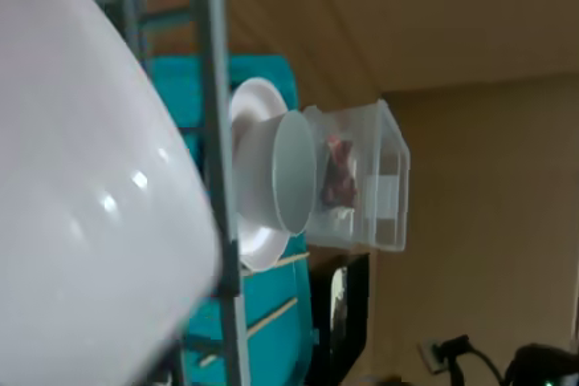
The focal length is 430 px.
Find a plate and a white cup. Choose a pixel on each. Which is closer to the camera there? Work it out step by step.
Plate: pixel (256, 105), depth ≈ 41.6 cm
White cup: pixel (272, 173), depth ≈ 36.7 cm
Compare the depths: 36.7 < 41.6
Closer to the camera: white cup
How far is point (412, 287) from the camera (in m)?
1.101
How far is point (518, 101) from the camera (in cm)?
97.0
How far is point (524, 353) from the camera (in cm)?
46.9
